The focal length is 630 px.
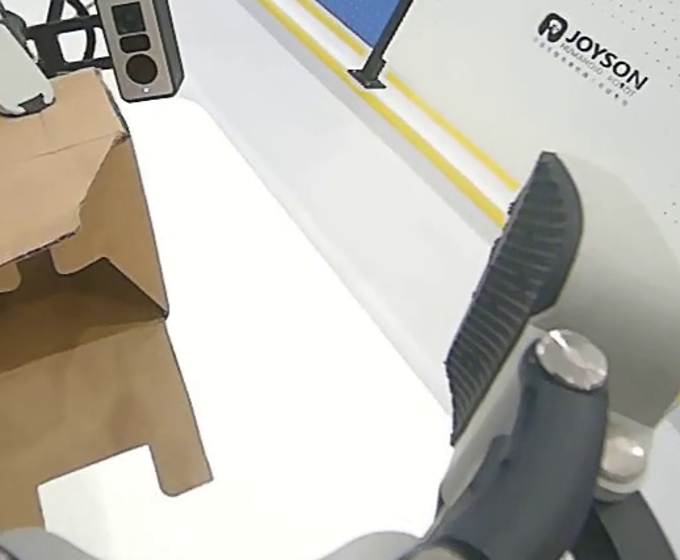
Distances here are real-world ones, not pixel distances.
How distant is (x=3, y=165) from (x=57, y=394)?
88mm

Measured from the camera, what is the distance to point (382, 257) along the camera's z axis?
5.494 feet

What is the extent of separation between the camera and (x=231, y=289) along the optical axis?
2.173 feet

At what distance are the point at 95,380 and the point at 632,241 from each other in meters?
0.200

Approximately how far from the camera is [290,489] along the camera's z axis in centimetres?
57.1

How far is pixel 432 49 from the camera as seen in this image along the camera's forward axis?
2.047m

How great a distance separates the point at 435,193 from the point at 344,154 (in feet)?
0.989

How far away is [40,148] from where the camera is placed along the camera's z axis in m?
0.198

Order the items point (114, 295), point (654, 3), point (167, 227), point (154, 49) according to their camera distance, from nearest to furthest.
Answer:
point (114, 295)
point (154, 49)
point (167, 227)
point (654, 3)

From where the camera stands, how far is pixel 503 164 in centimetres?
205.1

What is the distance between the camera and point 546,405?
8.7 cm

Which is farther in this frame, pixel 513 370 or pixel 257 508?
pixel 257 508

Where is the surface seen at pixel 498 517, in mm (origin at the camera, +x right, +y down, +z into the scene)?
(17, 26, 81)

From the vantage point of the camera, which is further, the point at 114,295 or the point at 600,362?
the point at 114,295

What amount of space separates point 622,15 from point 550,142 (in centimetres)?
40.8

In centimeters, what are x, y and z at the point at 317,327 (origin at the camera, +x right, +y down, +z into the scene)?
(-2.7, 5.2, 68.9)

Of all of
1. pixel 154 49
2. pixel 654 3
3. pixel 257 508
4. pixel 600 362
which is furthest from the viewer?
pixel 654 3

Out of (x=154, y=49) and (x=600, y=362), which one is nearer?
(x=600, y=362)

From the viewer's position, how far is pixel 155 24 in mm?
323

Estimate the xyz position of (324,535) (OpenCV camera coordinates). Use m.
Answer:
(-0.017, 0.199, 0.561)

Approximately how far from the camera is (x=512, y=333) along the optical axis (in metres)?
0.097

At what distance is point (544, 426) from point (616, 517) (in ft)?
0.060

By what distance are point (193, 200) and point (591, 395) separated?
2.158 feet
